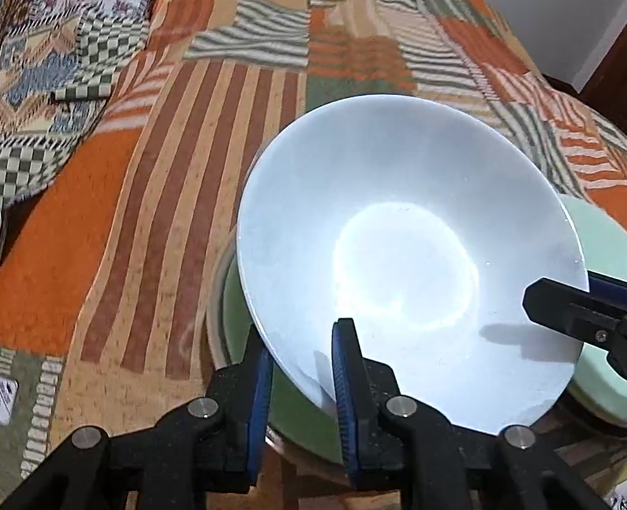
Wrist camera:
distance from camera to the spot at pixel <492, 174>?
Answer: 171 millimeters.
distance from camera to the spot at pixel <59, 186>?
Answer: 239 millimeters.
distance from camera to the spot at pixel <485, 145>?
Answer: 169 millimeters.
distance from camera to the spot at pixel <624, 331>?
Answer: 99 millimeters.
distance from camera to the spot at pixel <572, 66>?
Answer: 1826 millimeters.
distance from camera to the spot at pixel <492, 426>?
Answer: 120 millimeters.
